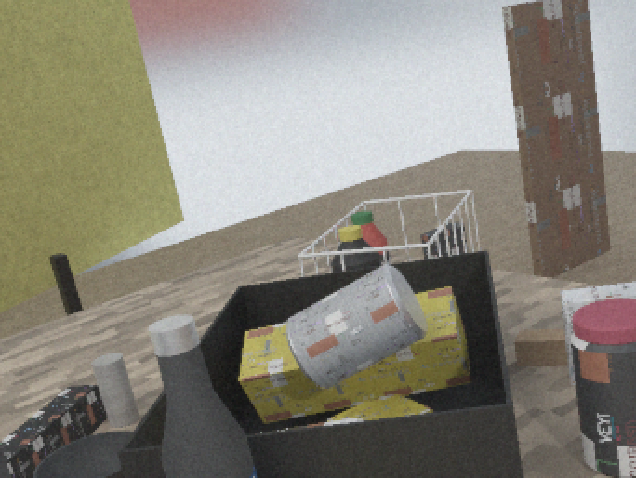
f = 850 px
Let me know the depth of the spot at (395, 404). No need to be exact. Answer: 81 centimetres
Can you tell me whether the spot at (218, 410) or the can at (356, 328) is closer to the camera? Answer: The spot at (218, 410)
Check whether the distance from the camera to the block at (542, 348) exceeds 200 centimetres. Return a boolean. Answer: False
Say the depth of the bowl at (84, 467). No need to be exact. Answer: 88 centimetres
Is the camera more than 200 centimetres away from the spot at (287, 315)? Return a boolean. Answer: False
distance from camera to the cylinder at (116, 389)? No need to be exact. Answer: 98 centimetres
The spot at (434, 278) and the spot at (153, 426): which of them is farther from the lens? Answer: The spot at (434, 278)
